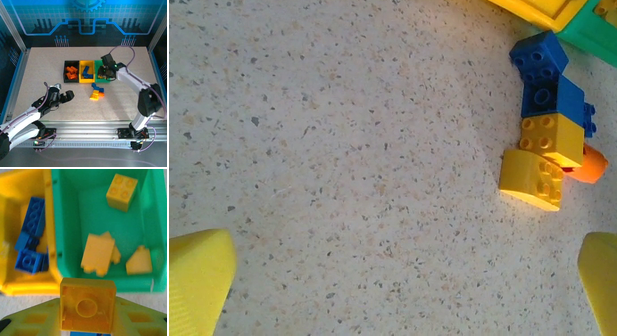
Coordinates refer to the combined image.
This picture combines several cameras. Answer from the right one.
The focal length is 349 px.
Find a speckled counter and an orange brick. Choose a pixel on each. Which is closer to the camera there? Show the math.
Speckled counter: pixel (312, 131), depth ≈ 17.6 cm
Orange brick: pixel (592, 167), depth ≈ 28.4 cm
Comparison: 17.6 < 28.4
Closer to the camera: speckled counter
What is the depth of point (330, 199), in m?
0.177
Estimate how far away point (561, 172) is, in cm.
26.5
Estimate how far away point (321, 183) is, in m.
0.176
